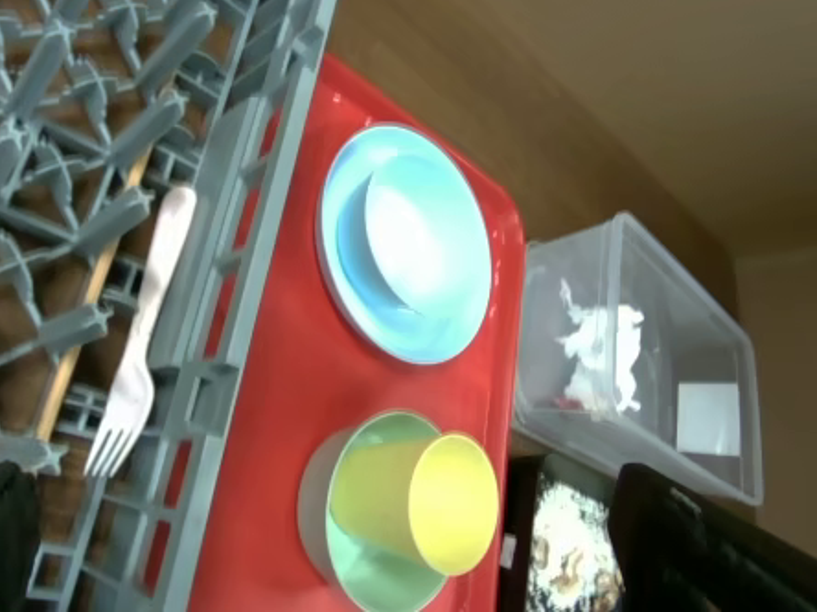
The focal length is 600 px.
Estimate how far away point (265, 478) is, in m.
0.359
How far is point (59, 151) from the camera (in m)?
0.313
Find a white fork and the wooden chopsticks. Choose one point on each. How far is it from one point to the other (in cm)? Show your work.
White fork: pixel (149, 326), depth ≈ 30.0 cm
Wooden chopsticks: pixel (105, 263), depth ≈ 30.0 cm
Gap in the image plane ≈ 3.8 cm
Depth gap = 30.0 - 30.0 = 0.0 cm
Straight-line distance = sqrt(gap in the image plane^2 + depth gap^2) = sqrt(3.8^2 + 0.0^2) = 3.8 cm
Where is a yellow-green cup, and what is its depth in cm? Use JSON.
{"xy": [444, 491], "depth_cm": 34.8}
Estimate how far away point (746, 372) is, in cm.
65.3
